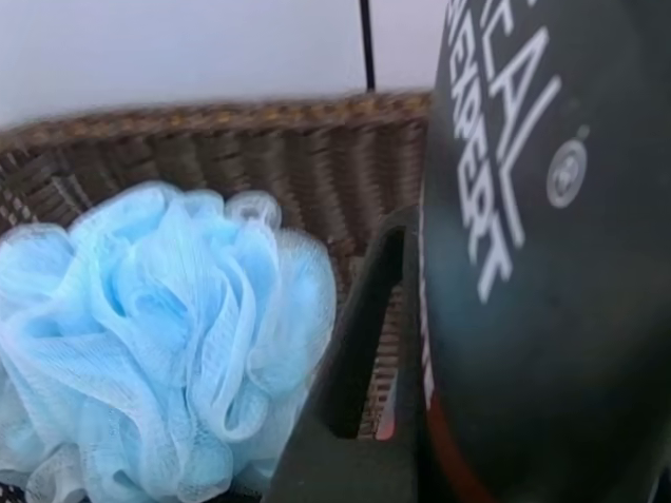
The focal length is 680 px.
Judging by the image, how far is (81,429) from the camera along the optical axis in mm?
250

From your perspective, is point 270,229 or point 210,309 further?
point 270,229

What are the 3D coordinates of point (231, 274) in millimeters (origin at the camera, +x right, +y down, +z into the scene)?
(-37, 9, 262)

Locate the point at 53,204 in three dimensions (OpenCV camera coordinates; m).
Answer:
(-0.127, -0.022, 0.334)

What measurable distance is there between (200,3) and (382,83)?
0.09 meters

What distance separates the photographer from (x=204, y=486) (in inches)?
9.97

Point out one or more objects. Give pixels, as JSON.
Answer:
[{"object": "dark tapered tube", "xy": [594, 186]}]

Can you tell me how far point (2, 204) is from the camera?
32.0cm

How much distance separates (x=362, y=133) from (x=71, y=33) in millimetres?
125

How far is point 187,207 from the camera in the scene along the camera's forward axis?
0.28 metres

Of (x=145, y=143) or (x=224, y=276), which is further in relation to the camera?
(x=145, y=143)

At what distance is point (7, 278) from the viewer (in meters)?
0.26

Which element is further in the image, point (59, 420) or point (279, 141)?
point (279, 141)

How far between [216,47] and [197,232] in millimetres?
84

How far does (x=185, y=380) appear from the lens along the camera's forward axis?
0.25 meters

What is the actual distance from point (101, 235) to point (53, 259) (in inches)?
0.74

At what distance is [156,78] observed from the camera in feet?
1.02

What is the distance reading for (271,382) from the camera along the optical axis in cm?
26.0
